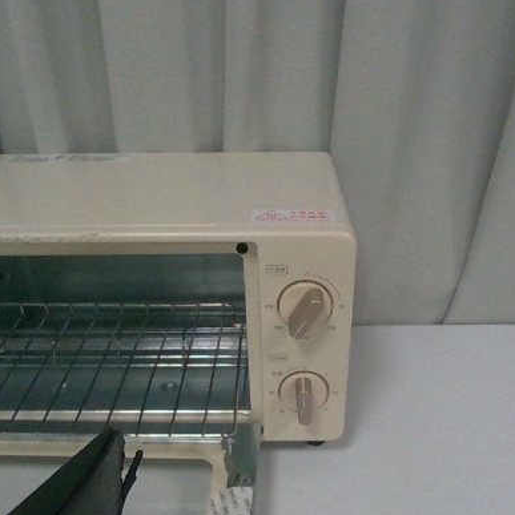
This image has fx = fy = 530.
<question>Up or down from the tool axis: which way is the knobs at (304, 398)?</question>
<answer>Down</answer>
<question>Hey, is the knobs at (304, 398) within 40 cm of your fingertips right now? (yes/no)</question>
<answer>Yes</answer>
